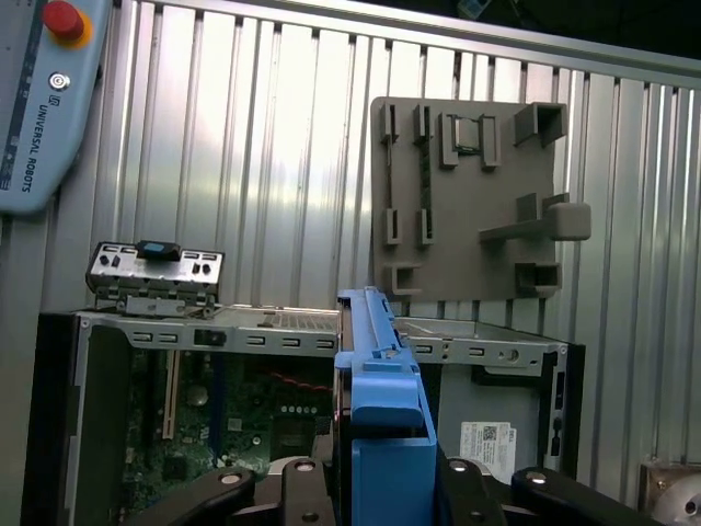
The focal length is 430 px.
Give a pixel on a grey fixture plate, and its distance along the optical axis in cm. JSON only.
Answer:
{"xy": [460, 209], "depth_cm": 46.8}

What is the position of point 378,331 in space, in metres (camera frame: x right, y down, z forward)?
(0.011, 0.024, 0.166)

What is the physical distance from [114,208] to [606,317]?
55.1 cm

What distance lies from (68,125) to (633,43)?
1.73 meters

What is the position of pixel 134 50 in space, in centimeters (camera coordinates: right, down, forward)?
(-21.8, -21.9, 43.1)

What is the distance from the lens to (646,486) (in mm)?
499

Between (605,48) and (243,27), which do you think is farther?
(605,48)

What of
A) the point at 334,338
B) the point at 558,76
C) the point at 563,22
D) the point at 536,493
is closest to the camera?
the point at 536,493

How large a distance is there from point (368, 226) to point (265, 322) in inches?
7.74

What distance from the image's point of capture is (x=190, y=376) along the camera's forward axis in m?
0.41

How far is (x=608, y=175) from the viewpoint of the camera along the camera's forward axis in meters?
0.51

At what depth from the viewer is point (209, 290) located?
0.31 m

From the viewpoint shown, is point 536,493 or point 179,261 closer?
point 536,493

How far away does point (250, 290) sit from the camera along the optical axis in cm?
44.4

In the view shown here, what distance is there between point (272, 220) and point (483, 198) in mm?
229

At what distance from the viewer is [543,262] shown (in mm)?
445

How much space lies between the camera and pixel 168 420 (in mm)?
400

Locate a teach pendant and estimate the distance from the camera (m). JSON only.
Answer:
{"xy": [43, 110], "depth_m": 0.384}

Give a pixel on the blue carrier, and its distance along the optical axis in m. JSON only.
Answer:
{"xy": [378, 374], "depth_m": 0.122}

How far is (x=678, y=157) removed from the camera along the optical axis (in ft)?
1.71
